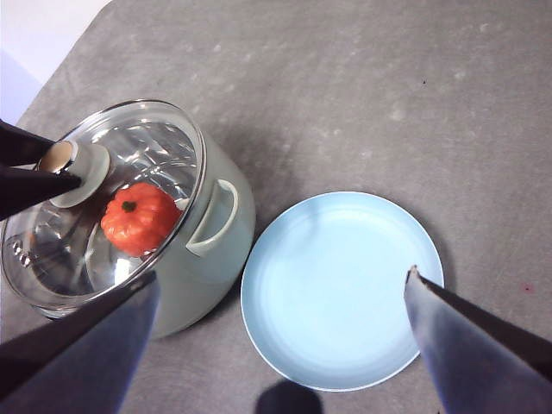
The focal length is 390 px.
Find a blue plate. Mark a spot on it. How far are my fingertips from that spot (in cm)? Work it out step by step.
Where the fingertips would meet: pixel (282, 281), depth ~ 13.4 cm
Blue plate: pixel (341, 288), depth ~ 39.5 cm
Forward = object depth - fingertip depth = 39.5 - 13.4 = 26.1 cm
Right of the fingertips ~ 6.0 cm
Down from the fingertips ~ 5.8 cm
Distance = sqrt(forward**2 + right**2 + down**2) = sqrt(26.1**2 + 6.0**2 + 5.8**2) = 27.4 cm
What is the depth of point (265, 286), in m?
0.421
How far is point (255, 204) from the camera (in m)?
0.487
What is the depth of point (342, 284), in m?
0.398
